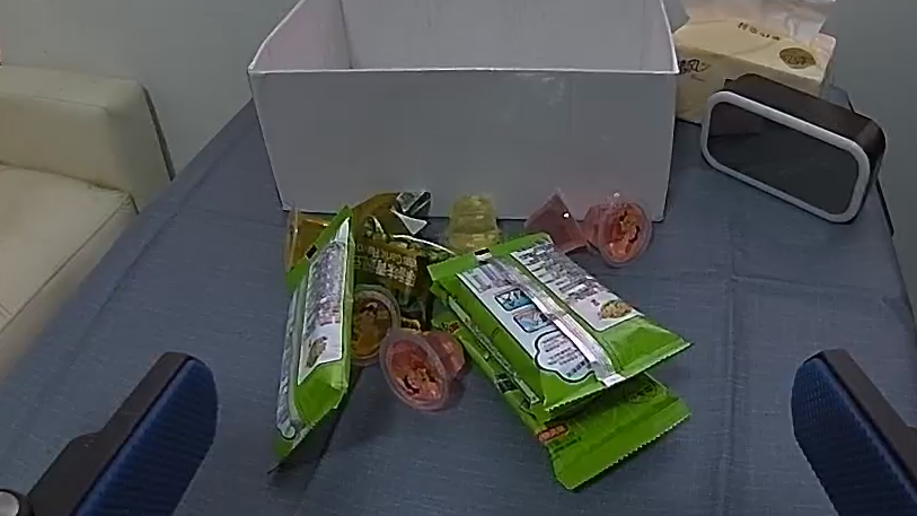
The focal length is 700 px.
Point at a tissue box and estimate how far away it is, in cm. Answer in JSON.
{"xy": [714, 53], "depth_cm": 53.9}
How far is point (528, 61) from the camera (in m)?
0.640
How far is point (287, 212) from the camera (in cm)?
51.1
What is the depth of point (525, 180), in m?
0.477
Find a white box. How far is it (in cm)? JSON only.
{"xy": [513, 84], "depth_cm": 43.5}
